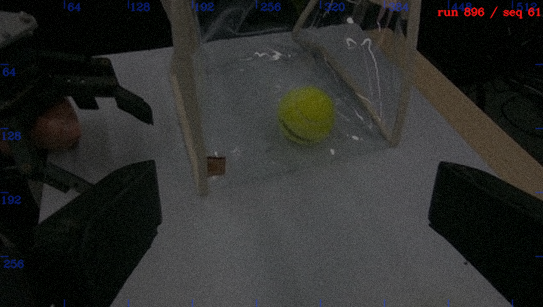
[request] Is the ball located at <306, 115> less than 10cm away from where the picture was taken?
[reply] No.
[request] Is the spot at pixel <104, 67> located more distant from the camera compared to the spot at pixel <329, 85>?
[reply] No.
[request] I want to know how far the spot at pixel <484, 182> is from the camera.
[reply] 7.4cm.
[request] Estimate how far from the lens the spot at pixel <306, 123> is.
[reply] 30.0cm.
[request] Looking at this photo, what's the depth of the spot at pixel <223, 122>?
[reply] 35.8cm.
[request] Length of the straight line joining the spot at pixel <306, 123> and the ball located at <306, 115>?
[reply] 0.8cm.
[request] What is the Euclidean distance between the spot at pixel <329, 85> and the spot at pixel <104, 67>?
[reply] 29.0cm.
